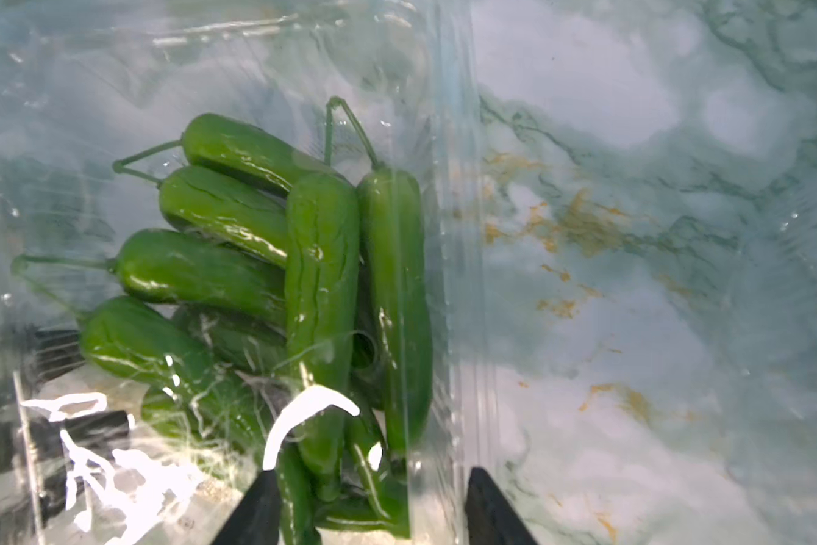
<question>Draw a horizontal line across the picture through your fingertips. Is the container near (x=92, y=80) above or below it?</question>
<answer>Above.</answer>
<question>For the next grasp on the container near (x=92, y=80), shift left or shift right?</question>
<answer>Left.</answer>
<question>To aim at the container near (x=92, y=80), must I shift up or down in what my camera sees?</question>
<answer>Up.</answer>
